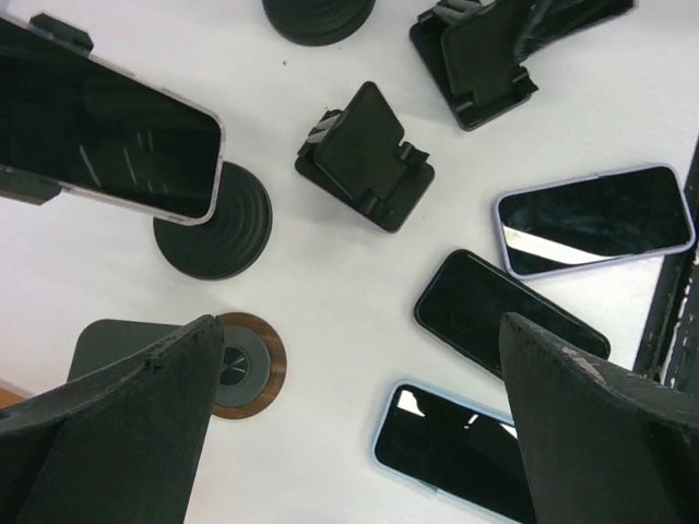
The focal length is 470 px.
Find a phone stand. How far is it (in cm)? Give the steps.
Position in the image: (315, 22)
Endpoints: (270, 22), (364, 22)
Size in the image = 364 - 270 = 94 px
True size ≈ 9.0 cm
Depth = focal length · true size / size in the image = 470 · 9.0 / 94 = 45.0 cm
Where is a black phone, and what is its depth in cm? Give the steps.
Position in the image: (446, 442)
Endpoints: (449, 495), (482, 407)
Size in the image = √((482 - 449)² + (495 - 407)²) = 94 px
True size ≈ 7.5 cm
Depth = focal length · true size / size in the image = 470 · 7.5 / 94 = 37.5 cm
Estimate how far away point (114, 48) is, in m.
0.481
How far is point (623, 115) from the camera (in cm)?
40.5
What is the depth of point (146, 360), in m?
0.102
